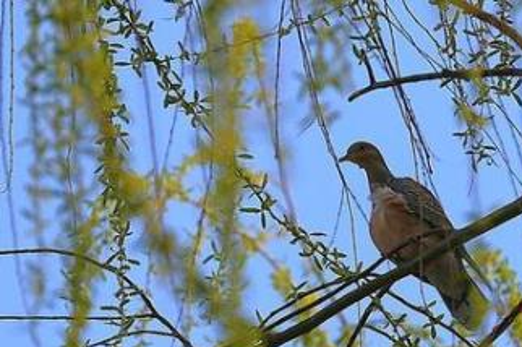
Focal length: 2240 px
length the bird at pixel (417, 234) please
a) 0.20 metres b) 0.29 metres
b
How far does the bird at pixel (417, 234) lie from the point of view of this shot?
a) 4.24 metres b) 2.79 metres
b
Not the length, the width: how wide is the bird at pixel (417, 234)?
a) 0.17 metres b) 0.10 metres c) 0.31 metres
b
